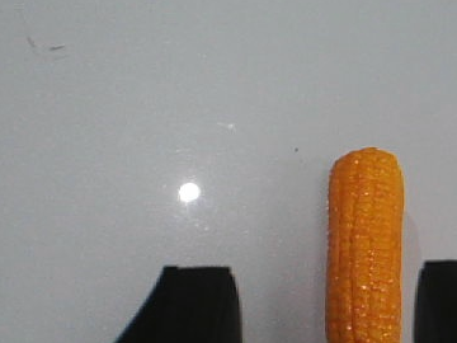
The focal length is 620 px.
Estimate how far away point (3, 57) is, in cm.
45.9
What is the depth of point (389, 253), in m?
0.33
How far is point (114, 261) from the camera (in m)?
0.37
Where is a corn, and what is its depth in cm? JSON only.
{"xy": [362, 308], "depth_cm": 30.5}
